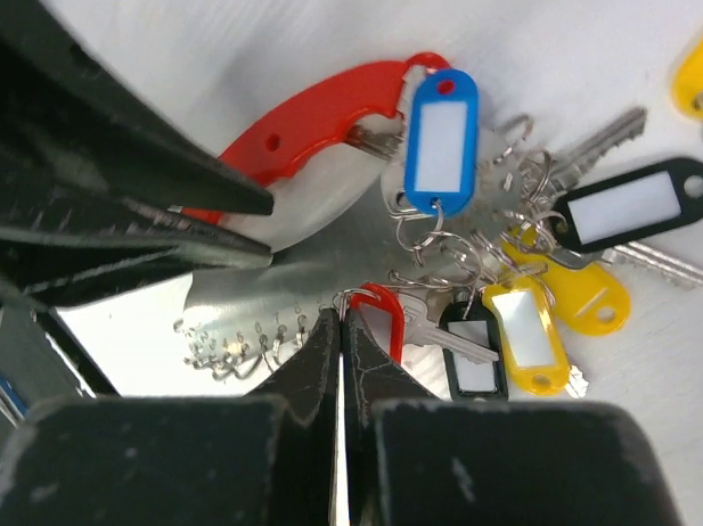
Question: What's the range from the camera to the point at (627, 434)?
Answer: About 3.2 cm.

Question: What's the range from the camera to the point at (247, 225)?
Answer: About 18.6 cm.

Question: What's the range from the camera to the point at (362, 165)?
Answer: About 17.1 cm.

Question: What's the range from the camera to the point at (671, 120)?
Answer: About 13.6 cm.

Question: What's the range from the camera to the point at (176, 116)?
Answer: About 20.0 cm.

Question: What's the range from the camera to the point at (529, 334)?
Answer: About 16.0 cm.

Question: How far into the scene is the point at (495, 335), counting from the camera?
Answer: About 16.4 cm.

